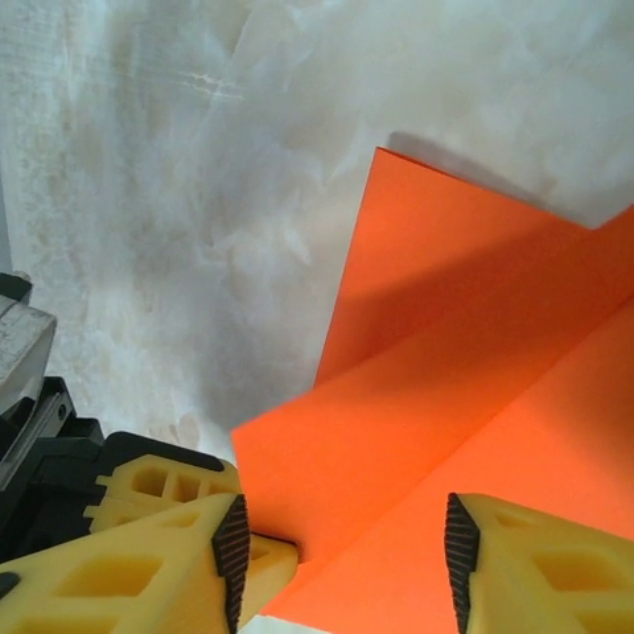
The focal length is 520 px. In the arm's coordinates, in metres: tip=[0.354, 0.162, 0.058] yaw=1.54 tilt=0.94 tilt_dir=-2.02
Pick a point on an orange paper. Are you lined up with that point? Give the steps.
Orange paper: pixel (517, 385)
Going straight down, the gripper lands at: (498, 458)
Gap right in the image ≈ 0.006 m
Gap up in the image ≈ 0.019 m
Image right, in the arm's axes = (cos(yaw), sin(yaw)) = (cos(1.54), sin(1.54)) = (0.031, 1.000)
Image up, in the arm's axes = (-sin(yaw), cos(yaw)) = (-1.000, 0.031)
Move = gap right * image right + gap up * image up = 0.006 * (0.031, 1.000) + 0.019 * (-1.000, 0.031) = (-0.019, 0.007) m
New position = tip + move = (0.354, 0.162) + (-0.019, 0.007) = (0.335, 0.169) m
Length of the move = sqrt((-0.019)^2 + 0.007^2) = 0.02025 m
Lined up (within 0.02 m)? 0.02025 >= 0.02, so no
